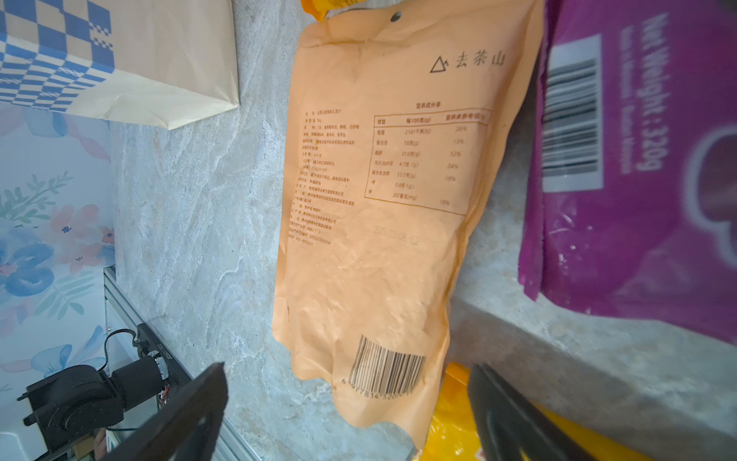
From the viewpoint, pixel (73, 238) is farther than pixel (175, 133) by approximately 0.192 meters.
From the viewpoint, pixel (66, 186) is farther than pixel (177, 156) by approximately 0.151 meters.
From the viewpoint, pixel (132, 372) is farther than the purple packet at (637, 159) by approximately 0.327 meters.
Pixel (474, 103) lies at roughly 0.129 meters from the camera.
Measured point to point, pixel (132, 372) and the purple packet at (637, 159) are 0.592 meters apart.
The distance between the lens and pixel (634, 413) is 0.130 meters.
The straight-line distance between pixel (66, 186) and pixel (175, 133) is 0.361 meters.
